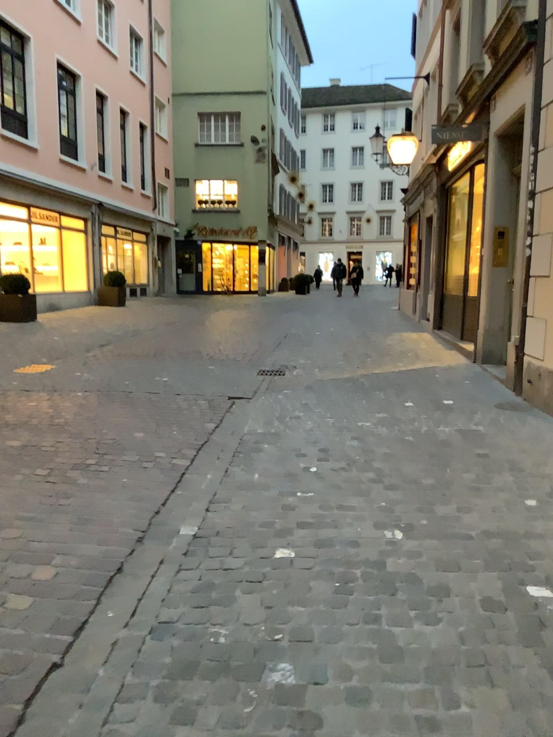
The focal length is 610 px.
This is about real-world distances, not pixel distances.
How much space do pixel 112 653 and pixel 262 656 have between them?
50 centimetres

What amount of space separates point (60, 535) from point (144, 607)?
0.73 m

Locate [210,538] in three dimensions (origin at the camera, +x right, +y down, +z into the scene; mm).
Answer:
(-304, 831, 2838)

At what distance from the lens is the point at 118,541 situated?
2777 mm

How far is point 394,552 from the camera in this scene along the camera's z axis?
8.78ft

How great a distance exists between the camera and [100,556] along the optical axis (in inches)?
104

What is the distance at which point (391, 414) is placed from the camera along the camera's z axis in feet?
16.4

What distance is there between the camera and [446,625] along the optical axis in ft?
7.01

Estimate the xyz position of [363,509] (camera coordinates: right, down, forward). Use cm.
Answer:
(45, 77, 315)

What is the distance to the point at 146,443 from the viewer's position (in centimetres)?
420

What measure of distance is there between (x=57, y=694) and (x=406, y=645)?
43.7 inches

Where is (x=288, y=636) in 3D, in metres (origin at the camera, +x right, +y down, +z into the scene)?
(0.04, 0.94, 2.08)

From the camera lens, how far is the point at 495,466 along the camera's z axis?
375cm

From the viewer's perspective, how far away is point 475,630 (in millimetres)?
2102

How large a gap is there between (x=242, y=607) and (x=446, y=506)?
1.37 metres

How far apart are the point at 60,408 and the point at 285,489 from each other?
2293 mm

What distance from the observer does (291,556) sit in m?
2.66
